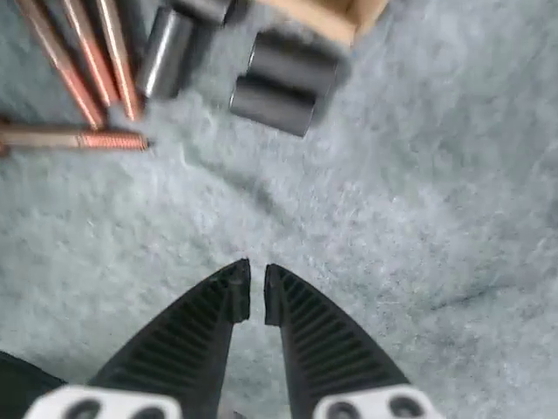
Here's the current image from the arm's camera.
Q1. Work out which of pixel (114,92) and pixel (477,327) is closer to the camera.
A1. pixel (114,92)

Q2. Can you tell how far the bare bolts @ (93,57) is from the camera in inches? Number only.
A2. 6.3

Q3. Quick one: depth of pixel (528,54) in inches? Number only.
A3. 6.5

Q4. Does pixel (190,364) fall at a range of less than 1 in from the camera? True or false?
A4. False

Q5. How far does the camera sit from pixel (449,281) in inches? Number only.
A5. 8.2

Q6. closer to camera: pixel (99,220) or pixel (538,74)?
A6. pixel (538,74)

